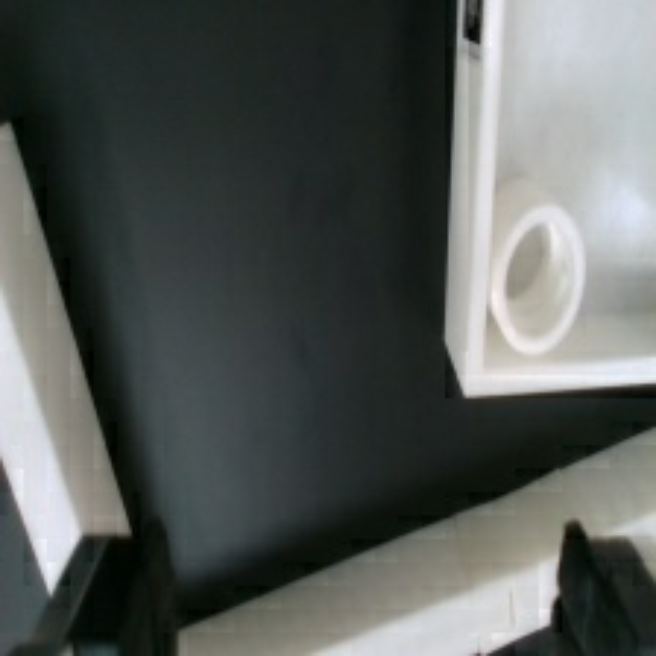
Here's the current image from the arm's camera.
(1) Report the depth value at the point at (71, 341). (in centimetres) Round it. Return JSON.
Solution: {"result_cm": 20}
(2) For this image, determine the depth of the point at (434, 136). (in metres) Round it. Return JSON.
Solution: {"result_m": 0.19}
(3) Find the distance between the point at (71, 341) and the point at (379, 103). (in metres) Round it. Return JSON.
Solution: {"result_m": 0.14}
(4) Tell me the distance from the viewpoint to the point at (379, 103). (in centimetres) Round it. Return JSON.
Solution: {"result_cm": 18}
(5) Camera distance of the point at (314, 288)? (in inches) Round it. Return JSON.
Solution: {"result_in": 8}
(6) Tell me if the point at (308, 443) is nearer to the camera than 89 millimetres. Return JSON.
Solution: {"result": false}
